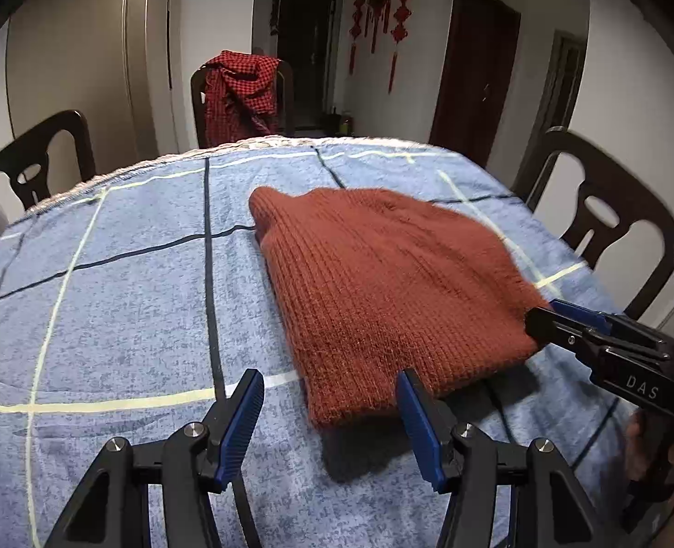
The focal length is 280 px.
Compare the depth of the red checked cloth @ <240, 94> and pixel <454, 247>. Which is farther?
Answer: the red checked cloth @ <240, 94>
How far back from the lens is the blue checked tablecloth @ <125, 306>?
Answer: 0.178m
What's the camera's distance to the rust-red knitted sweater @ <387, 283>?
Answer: 0.161m
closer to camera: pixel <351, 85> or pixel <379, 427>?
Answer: pixel <379, 427>
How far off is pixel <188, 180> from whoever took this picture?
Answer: 0.319m
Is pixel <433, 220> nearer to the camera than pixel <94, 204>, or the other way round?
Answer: pixel <433, 220>
